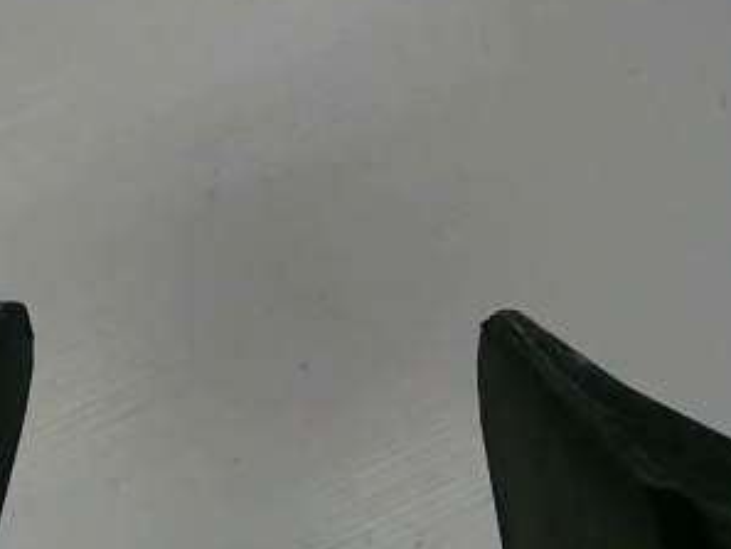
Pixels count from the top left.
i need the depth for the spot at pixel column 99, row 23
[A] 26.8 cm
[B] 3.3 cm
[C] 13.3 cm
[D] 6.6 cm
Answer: A
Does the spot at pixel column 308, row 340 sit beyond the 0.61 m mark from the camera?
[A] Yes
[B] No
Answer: B
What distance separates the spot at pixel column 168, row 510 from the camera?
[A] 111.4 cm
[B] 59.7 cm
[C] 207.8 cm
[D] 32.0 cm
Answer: D
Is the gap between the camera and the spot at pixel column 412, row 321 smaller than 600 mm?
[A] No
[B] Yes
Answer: B
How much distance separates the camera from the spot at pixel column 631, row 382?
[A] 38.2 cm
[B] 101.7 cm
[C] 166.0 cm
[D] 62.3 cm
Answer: A
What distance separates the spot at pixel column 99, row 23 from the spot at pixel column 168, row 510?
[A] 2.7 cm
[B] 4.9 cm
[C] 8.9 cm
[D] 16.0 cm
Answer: D
